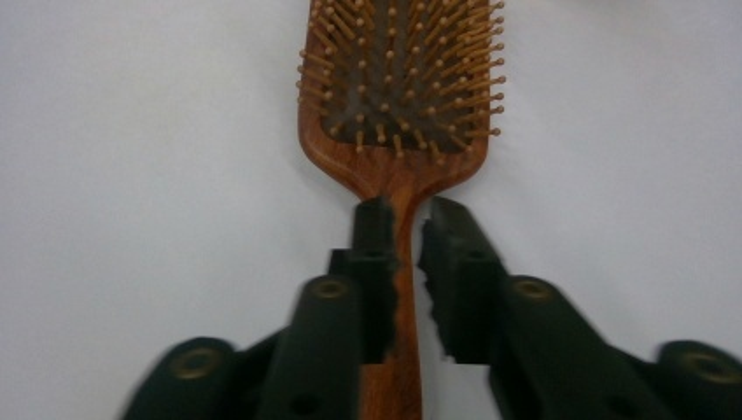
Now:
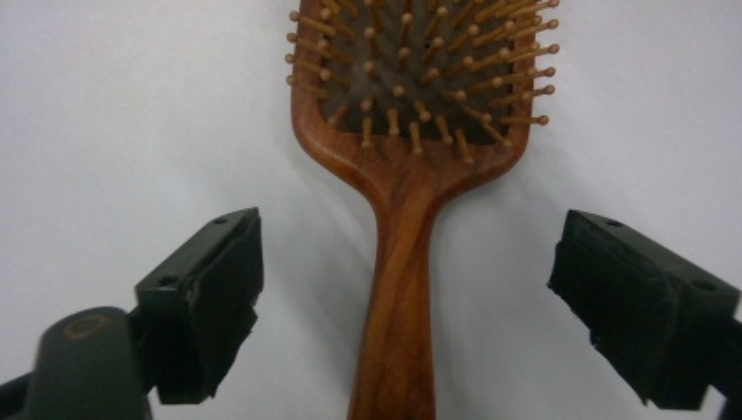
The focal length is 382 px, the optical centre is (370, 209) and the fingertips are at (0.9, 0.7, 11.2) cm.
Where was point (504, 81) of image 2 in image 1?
[465, 102]
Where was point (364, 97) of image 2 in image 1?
[357, 113]
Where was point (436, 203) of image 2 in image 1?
[416, 200]
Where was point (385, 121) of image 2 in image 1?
[374, 133]
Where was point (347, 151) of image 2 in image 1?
[343, 158]
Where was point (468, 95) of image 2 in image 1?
[437, 112]
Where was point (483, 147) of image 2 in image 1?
[452, 155]
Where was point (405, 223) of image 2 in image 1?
[390, 215]
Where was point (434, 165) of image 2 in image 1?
[414, 168]
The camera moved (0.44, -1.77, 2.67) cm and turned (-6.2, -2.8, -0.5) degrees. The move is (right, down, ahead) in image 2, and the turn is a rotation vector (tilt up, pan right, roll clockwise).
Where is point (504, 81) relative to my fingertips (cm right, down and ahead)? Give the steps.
Match in image 1: (465, 102)
Lens distortion: small
Without the rotation = (465, 102) rotated by (6.2, 2.8, 0.5) degrees = (490, 55)
Parallax in y = 55 − 81 = -26 px
Pixels from centre = 55 − 209 = -154 px
Depth = (focal length × move down − pixels from centre × move ahead) / parallax = (382 × (-1.77) − (-154) × 2.67) / (-26) = (-676.14 − (-411.18)) / (-26) = -264.96 / (-26) = 10.2 cm
Right of the camera = (x − centre x) × depth / focal length = (504 − 370) × 10.2 / 382 = 3.6 cm
Down from the camera = (y − centre y) × depth / focal length = (81 − 209) × 10.2 / 382 = -3.4 cm
Offset = (right, down, depth) − fingertips = (3.6, -3.4, 10.2) − (0.9, 0.7, 11.2) = (2.7, -4.1, -1.0) cm
Between the fingers? no
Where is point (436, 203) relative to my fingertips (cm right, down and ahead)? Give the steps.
Match in image 1: (416, 200)
Lens distortion: small
Without the rotation = (416, 200) rotated by (6.2, 2.8, 0.5) degrees = (436, 159)
Parallax in y = 159 − 203 = -44 px
Pixels from centre = 159 − 209 = -50 px
Depth = (focal length × move down − pixels from centre × move ahead) / parallax = (382 × (-1.77) − (-50) × 2.67) / (-44) = (-676.14 − (-133.5)) / (-44) = -542.64 / (-44) = 12.3 cm
Right of the camera = (x − centre x) × depth / focal length = (436 − 370) × 12.3 / 382 = 2.1 cm
Down from the camera = (y − centre y) × depth / focal length = (203 − 209) × 12.3 / 382 = -0.2 cm
Offset = (right, down, depth) − fingertips = (2.1, -0.2, 12.3) − (0.9, 0.7, 11.2) = (1.2, -0.9, 1.1) cm
Between the fingers? maybe
